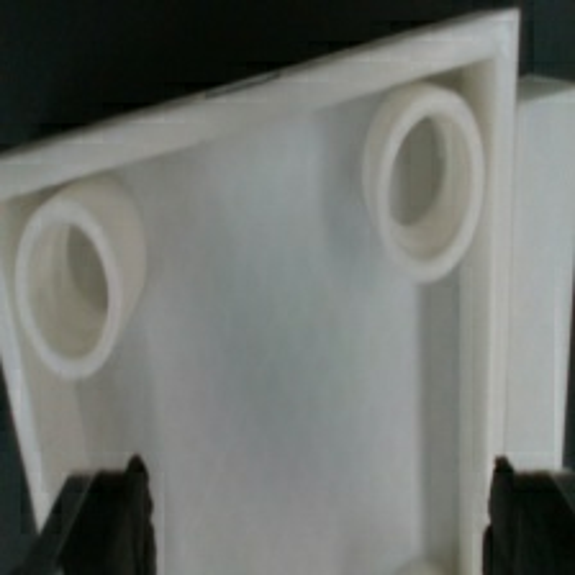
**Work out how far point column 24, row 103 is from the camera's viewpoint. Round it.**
roughly 0.15 meters

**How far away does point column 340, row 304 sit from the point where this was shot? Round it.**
roughly 0.16 meters

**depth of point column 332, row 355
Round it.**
roughly 0.17 meters

